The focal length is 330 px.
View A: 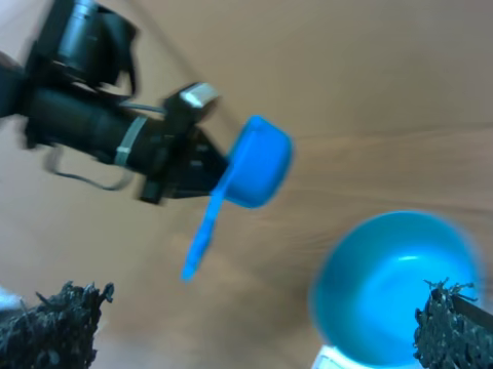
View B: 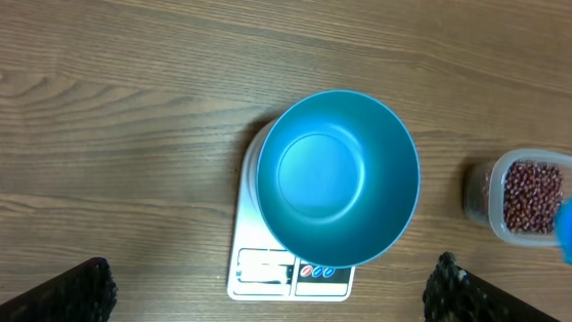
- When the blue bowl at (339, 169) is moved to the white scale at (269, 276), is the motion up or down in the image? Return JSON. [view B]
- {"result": "down"}
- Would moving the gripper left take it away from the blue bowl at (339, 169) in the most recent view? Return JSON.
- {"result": true}
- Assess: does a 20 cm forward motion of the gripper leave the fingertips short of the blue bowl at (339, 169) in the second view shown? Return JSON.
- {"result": true}
